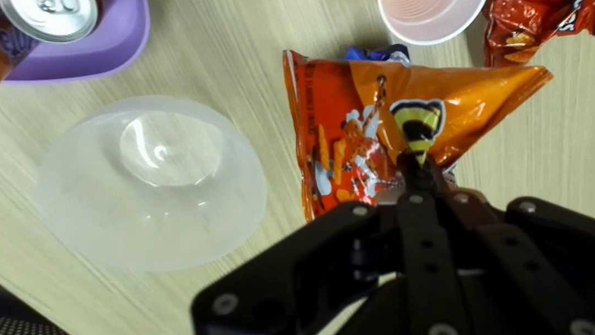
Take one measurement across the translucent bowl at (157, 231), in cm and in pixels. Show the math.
Physical span ≈ 19.0 cm
Opposite edges: (117, 102), (179, 270)
Span in the image = √((179 − 117)² + (270 − 102)²) = 179 px
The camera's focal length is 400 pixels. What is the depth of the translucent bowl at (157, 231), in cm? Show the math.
Depth = focal length × physical span / span in the image = 400 × 19.0 / 179 = 42.5 cm
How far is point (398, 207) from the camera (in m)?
0.124
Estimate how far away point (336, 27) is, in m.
0.426
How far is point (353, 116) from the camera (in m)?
0.173
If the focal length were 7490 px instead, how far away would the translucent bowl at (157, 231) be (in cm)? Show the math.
Depth = focal length × physical span / span in the image = 7490 × 19.0 / 179 = 795.0 cm
